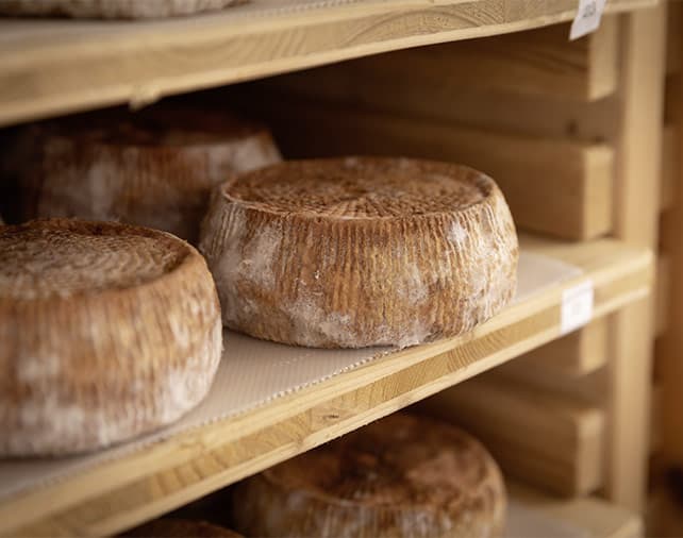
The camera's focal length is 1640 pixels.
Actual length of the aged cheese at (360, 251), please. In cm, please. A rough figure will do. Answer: ~22 cm.
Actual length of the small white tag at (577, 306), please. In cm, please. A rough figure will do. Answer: ~4 cm.
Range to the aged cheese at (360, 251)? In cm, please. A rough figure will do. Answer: ~110 cm.
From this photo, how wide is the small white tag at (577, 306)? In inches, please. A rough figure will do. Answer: ~1 in.
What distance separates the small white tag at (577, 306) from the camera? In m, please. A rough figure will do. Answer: ~1.26 m.
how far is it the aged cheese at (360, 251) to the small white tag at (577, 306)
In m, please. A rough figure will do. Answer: ~0.23 m.
